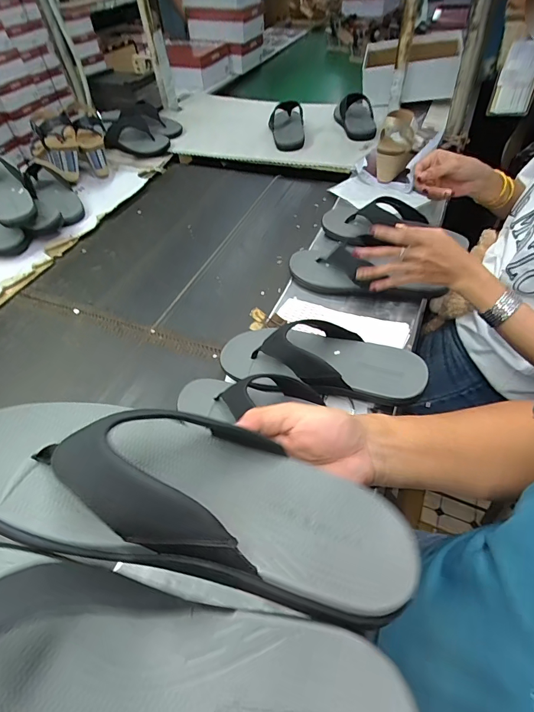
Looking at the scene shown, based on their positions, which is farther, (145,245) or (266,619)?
(145,245)

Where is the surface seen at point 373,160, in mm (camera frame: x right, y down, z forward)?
(291, -536, 1051)

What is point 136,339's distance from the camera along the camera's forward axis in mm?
679

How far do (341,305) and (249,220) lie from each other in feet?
1.195

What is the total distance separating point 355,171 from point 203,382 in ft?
2.431

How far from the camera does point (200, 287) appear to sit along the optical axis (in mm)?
756

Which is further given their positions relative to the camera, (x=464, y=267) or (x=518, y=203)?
(x=518, y=203)

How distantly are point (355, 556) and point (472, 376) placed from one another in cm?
60.5

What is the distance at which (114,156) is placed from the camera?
1176 mm

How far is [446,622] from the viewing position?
0.907ft

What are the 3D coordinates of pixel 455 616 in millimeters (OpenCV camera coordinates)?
(134, 184, 271)

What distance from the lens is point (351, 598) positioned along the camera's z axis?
19.7 cm

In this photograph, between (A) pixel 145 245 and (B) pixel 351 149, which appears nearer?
(A) pixel 145 245

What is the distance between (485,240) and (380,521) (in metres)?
0.664

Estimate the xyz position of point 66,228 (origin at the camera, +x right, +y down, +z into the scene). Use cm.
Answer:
(-48.7, -31.1, 93.1)

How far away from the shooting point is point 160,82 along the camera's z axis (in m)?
1.396

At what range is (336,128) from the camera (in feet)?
3.905

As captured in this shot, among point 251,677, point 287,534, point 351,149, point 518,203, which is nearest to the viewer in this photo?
point 251,677

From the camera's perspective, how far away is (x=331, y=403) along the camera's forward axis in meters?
0.537

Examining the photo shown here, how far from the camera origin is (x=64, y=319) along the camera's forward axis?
2.387 feet

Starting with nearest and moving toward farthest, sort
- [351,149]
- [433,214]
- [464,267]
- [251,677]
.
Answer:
[251,677]
[464,267]
[433,214]
[351,149]

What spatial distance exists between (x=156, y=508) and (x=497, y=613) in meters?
0.218

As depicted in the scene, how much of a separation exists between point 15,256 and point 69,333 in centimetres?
31.0
